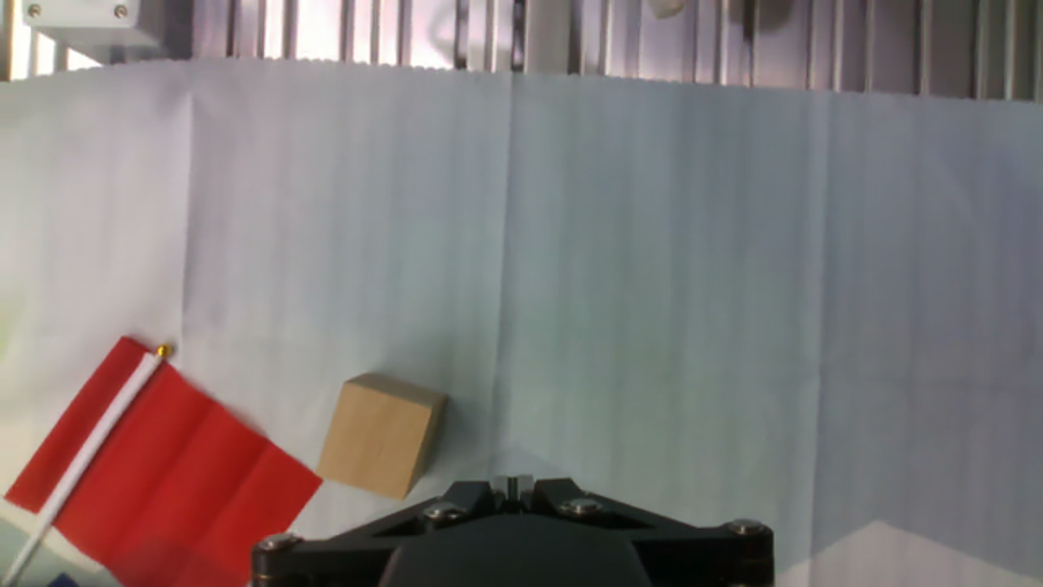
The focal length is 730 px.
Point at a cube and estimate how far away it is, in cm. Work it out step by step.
Position in the image: (388, 410)
Opposite edges: (364, 489), (398, 379)
Apparent span = √((398 − 364)² + (489 − 379)²) = 115 px
Real span ≈ 7.2 cm
Depth = focal length × real span / apparent span = 730 × 7.2 / 115 = 45.7 cm
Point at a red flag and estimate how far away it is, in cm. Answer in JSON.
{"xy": [189, 488], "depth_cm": 50.9}
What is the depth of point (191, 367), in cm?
51.0
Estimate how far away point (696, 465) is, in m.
0.510
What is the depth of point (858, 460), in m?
0.510
